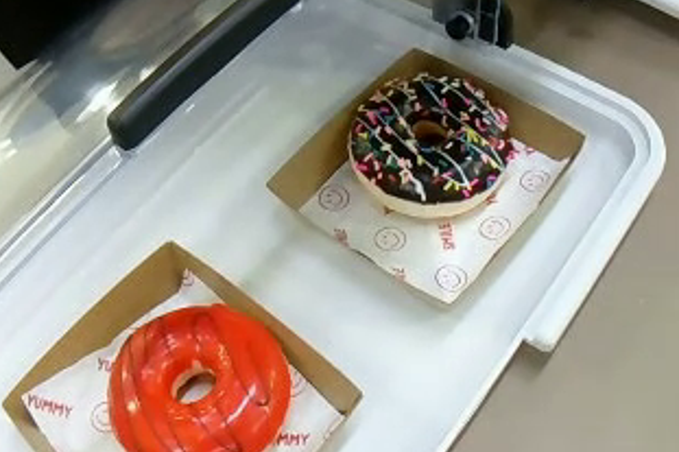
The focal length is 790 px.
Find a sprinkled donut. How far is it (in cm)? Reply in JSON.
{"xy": [431, 143], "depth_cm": 44.9}
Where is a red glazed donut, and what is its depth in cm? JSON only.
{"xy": [201, 437], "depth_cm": 35.8}
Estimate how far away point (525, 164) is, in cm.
47.9
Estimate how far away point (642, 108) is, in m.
0.477
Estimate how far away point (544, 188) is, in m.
0.471
